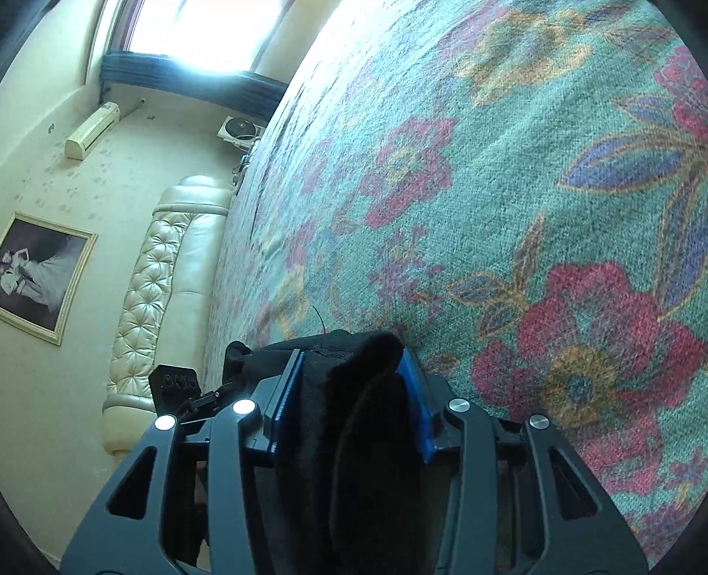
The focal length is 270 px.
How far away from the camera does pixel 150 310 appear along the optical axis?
46.20 inches

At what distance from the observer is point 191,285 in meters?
1.301

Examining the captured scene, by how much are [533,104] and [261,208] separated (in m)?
0.535

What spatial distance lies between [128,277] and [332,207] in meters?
1.884

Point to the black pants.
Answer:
[372, 354]

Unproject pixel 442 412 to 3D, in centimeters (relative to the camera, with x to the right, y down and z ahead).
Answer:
(2.6, 3.7, 7.1)

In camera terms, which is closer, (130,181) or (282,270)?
(282,270)

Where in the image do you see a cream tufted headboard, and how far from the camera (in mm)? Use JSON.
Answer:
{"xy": [150, 287], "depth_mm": 1229}

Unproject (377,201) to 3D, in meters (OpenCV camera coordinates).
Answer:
(0.014, -0.051, 0.157)

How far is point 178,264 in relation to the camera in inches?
52.70

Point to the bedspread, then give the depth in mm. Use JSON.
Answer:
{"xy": [487, 176], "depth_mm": 92}

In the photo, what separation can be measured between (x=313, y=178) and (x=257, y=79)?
9.080ft

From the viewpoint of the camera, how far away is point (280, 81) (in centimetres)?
217.7

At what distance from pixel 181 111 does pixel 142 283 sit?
7.401ft

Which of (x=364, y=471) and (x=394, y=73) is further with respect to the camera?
(x=394, y=73)

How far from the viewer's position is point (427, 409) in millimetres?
74

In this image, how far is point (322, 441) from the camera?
8.1 centimetres

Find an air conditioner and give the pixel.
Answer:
[92, 130]

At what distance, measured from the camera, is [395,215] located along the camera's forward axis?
14.0cm

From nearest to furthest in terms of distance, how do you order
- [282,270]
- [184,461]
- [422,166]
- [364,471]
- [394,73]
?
[184,461] → [364,471] → [422,166] → [394,73] → [282,270]

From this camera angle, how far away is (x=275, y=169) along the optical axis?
497mm
